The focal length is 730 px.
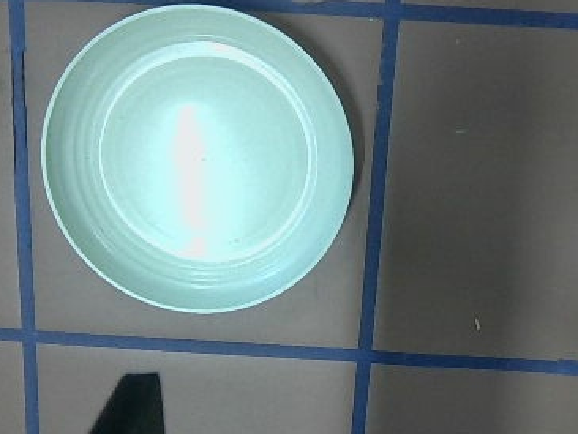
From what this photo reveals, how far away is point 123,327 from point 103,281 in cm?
3.5

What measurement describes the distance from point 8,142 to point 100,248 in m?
0.093

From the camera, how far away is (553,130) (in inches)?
18.53

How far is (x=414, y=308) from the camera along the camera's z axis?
1.637ft

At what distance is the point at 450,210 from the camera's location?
485 mm

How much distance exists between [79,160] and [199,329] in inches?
5.52

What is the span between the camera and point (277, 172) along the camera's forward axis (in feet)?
1.590

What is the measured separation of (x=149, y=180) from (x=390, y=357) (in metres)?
0.205

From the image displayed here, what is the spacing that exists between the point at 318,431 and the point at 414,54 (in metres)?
0.270

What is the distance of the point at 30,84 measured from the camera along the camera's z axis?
48.8 cm

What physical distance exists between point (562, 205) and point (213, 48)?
0.252m

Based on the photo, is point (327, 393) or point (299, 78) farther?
point (327, 393)

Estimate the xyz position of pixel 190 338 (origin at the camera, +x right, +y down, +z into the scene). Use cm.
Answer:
(-6.9, 8.5, 51.4)

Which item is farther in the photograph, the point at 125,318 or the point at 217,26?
the point at 125,318

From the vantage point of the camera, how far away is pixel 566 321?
49.3 centimetres

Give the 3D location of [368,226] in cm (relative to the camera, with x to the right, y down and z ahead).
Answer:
(5.4, 0.6, 49.1)

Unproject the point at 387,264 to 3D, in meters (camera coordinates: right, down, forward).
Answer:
(0.067, 0.032, 0.495)

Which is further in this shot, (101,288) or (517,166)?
(101,288)

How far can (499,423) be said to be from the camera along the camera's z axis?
1.673ft

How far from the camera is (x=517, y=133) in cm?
47.3

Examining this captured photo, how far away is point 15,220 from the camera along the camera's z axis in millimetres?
506
